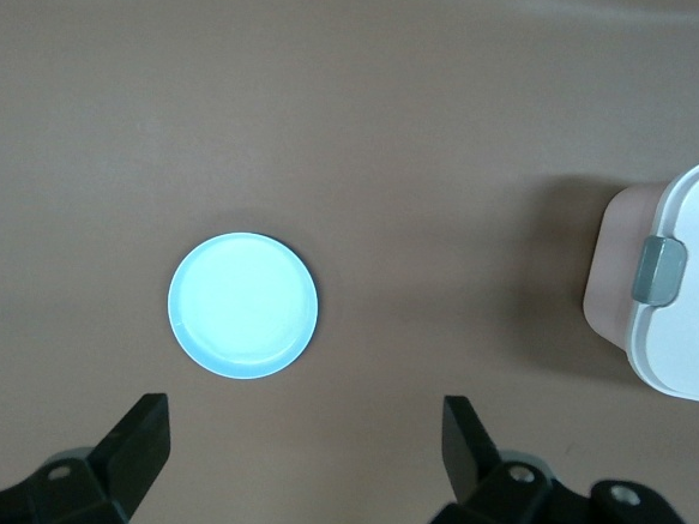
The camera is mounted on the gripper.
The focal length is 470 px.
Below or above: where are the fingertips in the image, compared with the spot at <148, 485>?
Above.
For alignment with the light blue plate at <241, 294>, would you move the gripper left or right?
Left.
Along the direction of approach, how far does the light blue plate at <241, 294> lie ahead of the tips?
About 17 inches.
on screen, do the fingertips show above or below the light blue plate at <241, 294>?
Below.
